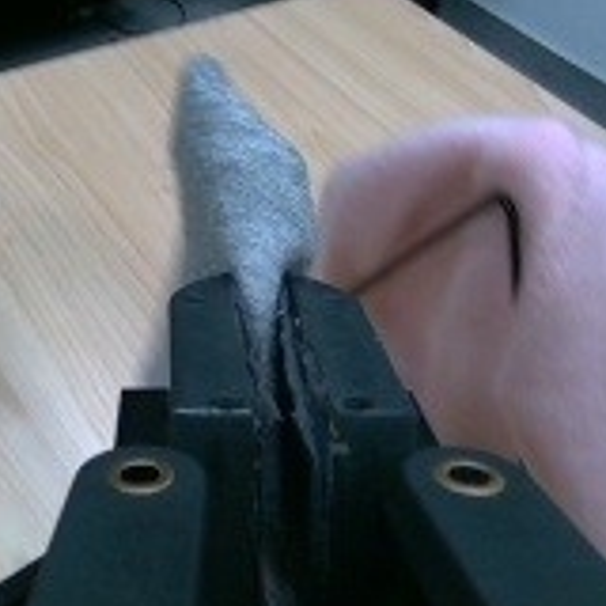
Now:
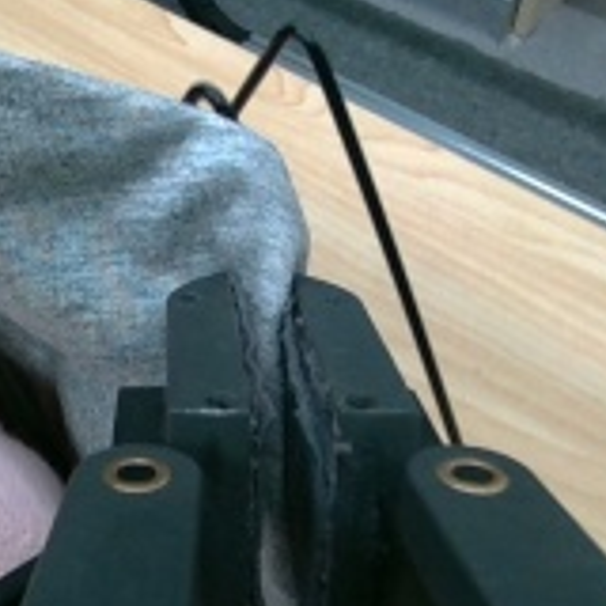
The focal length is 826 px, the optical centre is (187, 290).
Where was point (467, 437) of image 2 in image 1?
out of view
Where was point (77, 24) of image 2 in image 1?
[461, 75]
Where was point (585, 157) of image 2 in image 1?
out of view
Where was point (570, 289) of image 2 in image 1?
out of view
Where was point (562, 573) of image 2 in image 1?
on the gripper
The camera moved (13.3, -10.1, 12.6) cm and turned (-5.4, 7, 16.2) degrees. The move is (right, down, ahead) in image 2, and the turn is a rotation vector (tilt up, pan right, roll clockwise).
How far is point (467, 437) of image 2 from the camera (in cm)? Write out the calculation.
Match in image 1: out of view, so can't triangulate
Estimated depth ≈ 30.4 cm
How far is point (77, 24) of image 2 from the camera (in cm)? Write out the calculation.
Match in image 1: (461, 75)
Lens distortion: small
Without the rotation = (461, 75) rotated by (5.4, -7, -16.2) degrees = (280, -57)
Shift in x = 280 − 77 = 203 px
Pixels from centre = 280 − 187 = 93 px
Depth = (focal length × move right − pixels from centre × move ahead) / shift = (826 × 13.3 − 93 × 12.6) / 203 = (10985.8 − 1171.8) / 203 = 9814 / 203 = 48.3 cm
